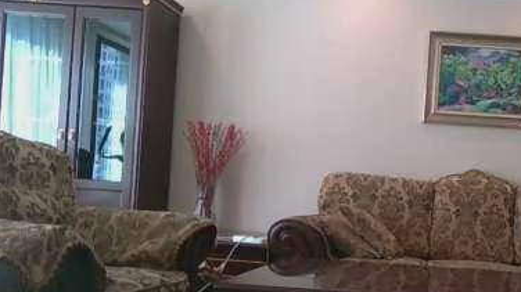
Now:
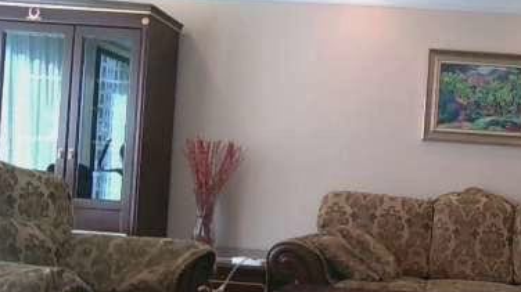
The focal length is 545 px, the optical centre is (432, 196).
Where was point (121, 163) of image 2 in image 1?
[121, 150]
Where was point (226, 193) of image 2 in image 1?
[227, 175]
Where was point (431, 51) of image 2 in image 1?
[432, 34]
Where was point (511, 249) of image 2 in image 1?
[513, 230]
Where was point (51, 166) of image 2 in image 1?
[52, 147]
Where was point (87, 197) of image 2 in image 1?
[88, 178]
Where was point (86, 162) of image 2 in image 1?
[87, 146]
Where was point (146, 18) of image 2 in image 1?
out of view
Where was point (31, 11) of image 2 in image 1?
out of view
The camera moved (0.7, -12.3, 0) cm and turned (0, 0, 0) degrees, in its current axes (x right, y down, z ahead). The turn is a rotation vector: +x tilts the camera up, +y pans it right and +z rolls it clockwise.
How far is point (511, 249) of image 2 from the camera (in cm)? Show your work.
Match in image 1: (513, 230)
Lens distortion: small
Corrected for the turn = (513, 230) rotated by (0, 0, 0) degrees = (513, 230)
Disparity in y = 230 - 249 = -19 px
Pixels from centre = 230 - 196 = 34 px
Depth = (focal length * move down - pixels from centre * move ahead) / disparity = (545 * (-12.3) - 34 * 0) / (-19) = (-6703.5 - 0) / (-19) = -6703.5 / (-19) = 352.8 cm
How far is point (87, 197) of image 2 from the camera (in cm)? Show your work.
Match in image 1: (88, 178)
Lens distortion: small
Corrected for the turn = (88, 178) rotated by (0, 0, 0) degrees = (88, 178)
Disparity in y = 178 - 197 = -19 px
Pixels from centre = 178 - 196 = -18 px
Depth = (focal length * move down - pixels from centre * move ahead) / disparity = (545 * (-12.3) - (-18) * 0) / (-19) = (-6703.5 - 0) / (-19) = -6703.5 / (-19) = 352.8 cm
